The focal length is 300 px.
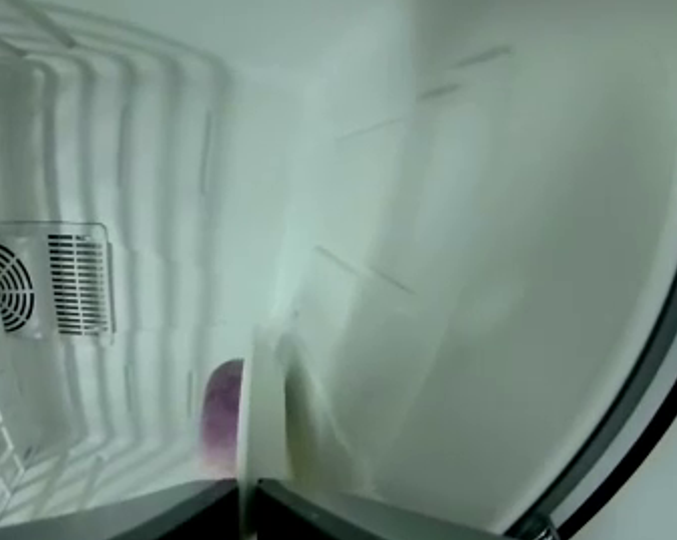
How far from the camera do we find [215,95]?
193 mm

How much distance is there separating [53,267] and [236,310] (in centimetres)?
15.7

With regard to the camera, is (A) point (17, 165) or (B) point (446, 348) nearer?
(B) point (446, 348)

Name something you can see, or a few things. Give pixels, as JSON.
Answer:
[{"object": "eggplant", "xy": [219, 404]}]

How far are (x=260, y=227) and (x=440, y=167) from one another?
157 millimetres

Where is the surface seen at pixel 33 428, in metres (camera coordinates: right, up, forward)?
(-0.297, -0.147, 0.174)

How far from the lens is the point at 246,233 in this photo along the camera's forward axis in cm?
22.5

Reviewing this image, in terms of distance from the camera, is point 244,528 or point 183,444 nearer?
point 244,528

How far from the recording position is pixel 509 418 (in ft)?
0.21

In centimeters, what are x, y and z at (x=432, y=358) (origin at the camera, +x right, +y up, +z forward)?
(2.9, -2.5, 9.0)

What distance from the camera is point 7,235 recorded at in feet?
0.49

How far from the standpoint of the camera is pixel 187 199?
0.20 m

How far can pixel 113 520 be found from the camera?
4.5 cm

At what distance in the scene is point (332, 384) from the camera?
0.459 ft

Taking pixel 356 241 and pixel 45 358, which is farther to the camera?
pixel 45 358

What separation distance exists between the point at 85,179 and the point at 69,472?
0.886ft

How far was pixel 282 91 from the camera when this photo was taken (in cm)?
20.5

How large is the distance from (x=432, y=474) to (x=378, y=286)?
7.1 centimetres
